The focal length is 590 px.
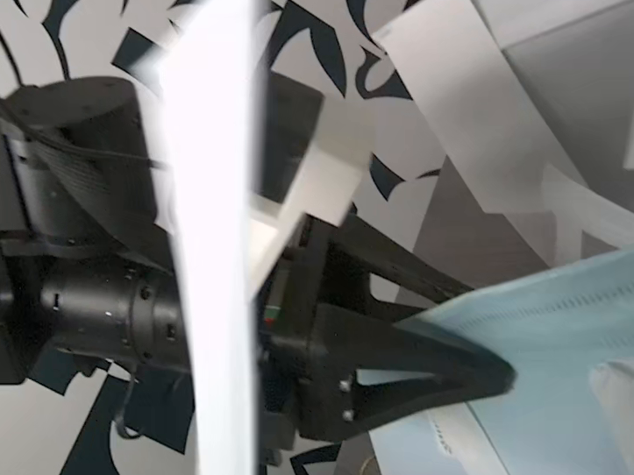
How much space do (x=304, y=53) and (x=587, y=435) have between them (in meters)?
0.726

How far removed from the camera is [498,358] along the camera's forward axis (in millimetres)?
228

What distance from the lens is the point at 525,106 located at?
0.955 ft

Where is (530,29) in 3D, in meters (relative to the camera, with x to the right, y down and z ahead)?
(0.092, -0.086, 0.260)

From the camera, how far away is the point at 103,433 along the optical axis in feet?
2.302

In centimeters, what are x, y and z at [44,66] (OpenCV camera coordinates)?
(-35.0, -20.5, 70.5)

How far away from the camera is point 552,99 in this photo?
0.906 feet

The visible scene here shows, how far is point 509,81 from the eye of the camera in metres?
0.288

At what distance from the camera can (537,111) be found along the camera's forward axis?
11.31 inches

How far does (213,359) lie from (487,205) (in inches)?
11.72

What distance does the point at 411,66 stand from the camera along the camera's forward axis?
1.117ft

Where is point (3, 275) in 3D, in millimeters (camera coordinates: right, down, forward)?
(-143, 16, 258)

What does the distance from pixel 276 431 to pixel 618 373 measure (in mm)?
127

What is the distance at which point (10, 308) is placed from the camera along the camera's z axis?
260mm

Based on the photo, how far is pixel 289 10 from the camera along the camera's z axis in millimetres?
845

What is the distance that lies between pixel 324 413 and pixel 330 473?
60.2cm
